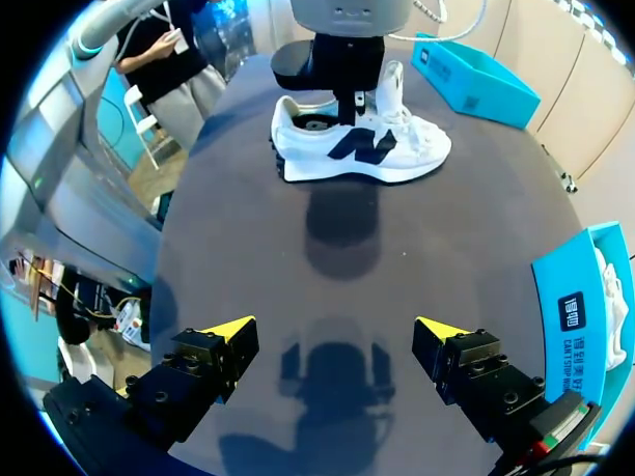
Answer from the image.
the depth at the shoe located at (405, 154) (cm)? roughly 28.2 cm
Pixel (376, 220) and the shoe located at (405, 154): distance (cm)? roughly 10.8 cm
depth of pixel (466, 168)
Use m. roughly 0.326 m
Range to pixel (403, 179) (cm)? roughly 30.8 cm
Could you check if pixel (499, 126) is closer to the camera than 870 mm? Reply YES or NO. YES
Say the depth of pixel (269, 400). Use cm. roughly 21.0 cm
